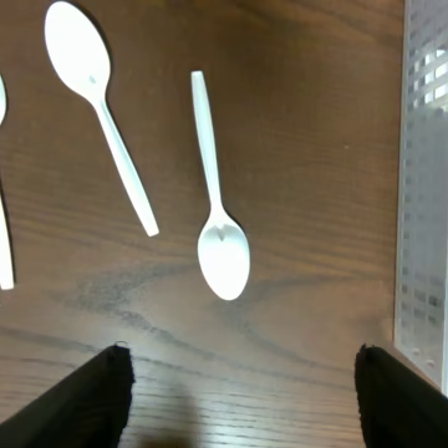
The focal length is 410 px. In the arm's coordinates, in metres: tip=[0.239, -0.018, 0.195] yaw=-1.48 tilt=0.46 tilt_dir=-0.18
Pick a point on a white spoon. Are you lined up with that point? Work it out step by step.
White spoon: pixel (224, 250)
Where the gripper would land: (201, 266)
Offset right in the image ~ 0.016 m
Offset up in the image ~ 0.012 m
Image right, in the arm's axes = (cos(yaw), sin(yaw)) = (cos(-1.48), sin(-1.48)) = (0.091, -0.996)
Image up, in the arm's axes = (-sin(yaw), cos(yaw)) = (0.996, 0.091)
Move = offset right * image right + offset up * image up = 0.016 * (0.091, -0.996) + 0.012 * (0.996, 0.091) = (0.013, -0.015) m
Goal = tip + move = (0.239, -0.018) + (0.013, -0.015) = (0.252, -0.033) m
Length of the move = sqrt(0.013**2 + (-0.015)**2) = 0.01985 m
Lined up (within 0.02 m)? 0.01985 < 0.02, so yes
